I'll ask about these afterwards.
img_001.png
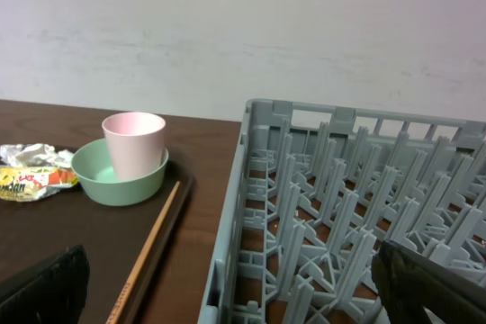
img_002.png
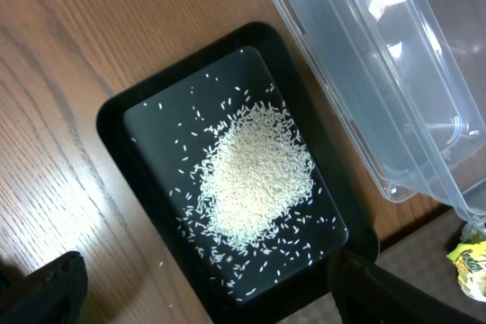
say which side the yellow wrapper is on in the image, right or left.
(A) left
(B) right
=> (B) right
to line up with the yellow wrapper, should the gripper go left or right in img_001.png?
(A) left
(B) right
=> (A) left
